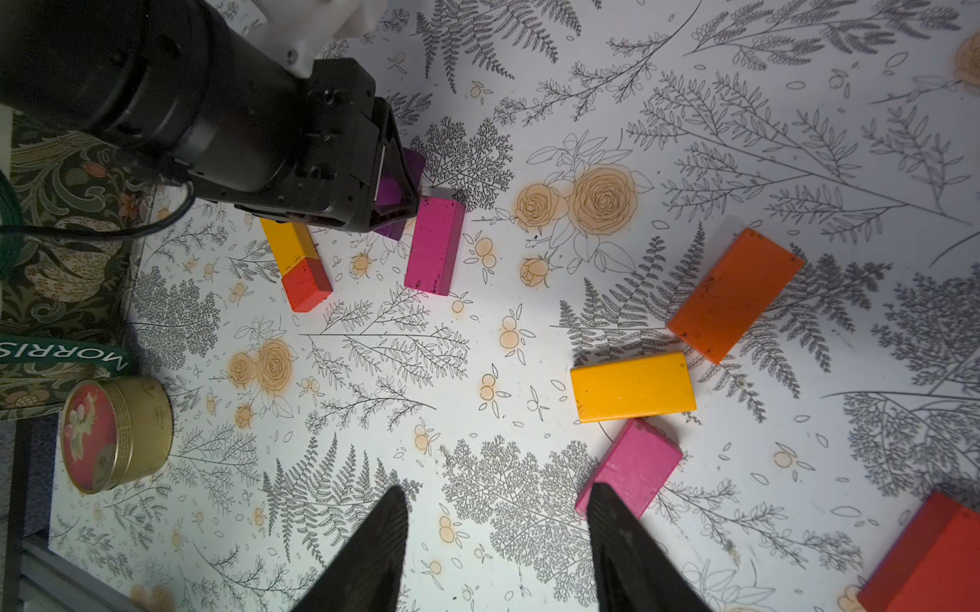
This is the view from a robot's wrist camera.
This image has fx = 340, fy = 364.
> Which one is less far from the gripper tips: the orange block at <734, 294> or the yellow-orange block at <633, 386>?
The yellow-orange block.
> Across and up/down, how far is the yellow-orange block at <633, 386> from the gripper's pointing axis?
7.4 cm to the right; 3.1 cm down.
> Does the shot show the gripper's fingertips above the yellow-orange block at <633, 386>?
No.
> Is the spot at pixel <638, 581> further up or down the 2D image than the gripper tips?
Down.
